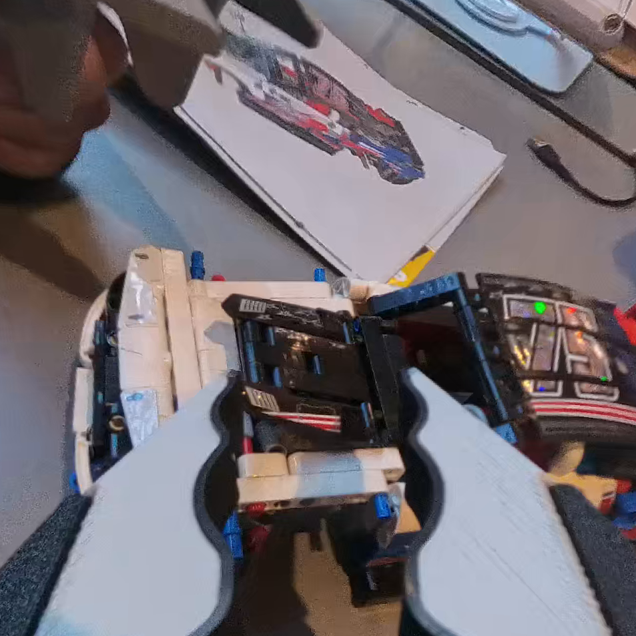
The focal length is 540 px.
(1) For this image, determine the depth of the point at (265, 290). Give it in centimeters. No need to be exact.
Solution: 21 centimetres
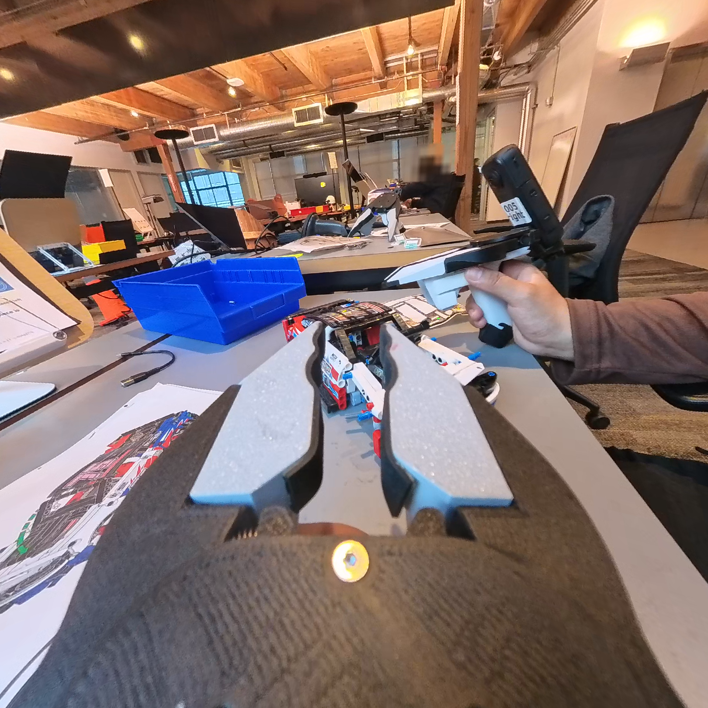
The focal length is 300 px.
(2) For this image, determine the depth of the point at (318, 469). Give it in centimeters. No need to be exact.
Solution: 8 centimetres
